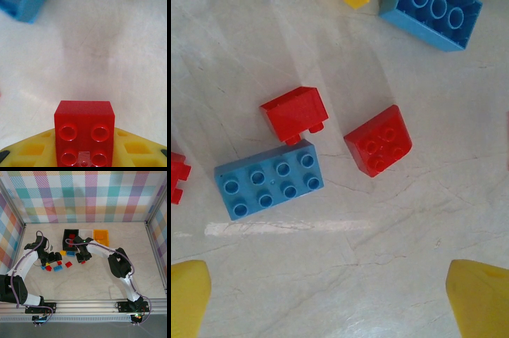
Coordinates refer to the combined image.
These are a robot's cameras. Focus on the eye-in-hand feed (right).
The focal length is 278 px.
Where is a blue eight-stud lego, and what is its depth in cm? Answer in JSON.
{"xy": [269, 179], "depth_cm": 17.3}
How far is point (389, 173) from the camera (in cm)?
22.7
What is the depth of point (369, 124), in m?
0.20
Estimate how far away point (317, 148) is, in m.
0.20
